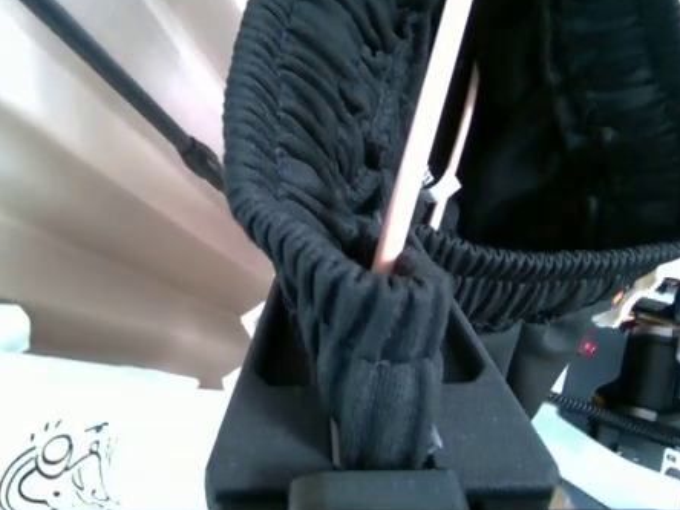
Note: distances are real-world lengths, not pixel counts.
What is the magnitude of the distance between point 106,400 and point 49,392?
8.1 centimetres

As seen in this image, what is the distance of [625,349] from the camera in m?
0.960

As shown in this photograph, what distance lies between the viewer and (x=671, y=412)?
0.899 m

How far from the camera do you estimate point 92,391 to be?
23.70 inches

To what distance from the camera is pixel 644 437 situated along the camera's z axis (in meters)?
0.899

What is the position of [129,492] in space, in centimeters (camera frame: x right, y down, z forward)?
(-28.4, 32.0, 64.7)

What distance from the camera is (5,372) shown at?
1.701ft

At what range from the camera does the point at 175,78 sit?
1.884ft

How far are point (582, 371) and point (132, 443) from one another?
0.806 meters

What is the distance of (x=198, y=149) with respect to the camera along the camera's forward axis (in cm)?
57.2

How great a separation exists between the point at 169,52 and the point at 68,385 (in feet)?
1.345

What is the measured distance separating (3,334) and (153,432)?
263mm

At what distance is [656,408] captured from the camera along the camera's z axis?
0.912m

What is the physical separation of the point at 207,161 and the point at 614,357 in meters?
0.827

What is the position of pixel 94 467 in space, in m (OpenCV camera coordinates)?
(-0.313, 0.271, 0.609)

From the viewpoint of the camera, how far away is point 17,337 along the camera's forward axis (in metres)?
0.578

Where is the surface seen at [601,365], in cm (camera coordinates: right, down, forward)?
(49.0, 20.8, 95.9)
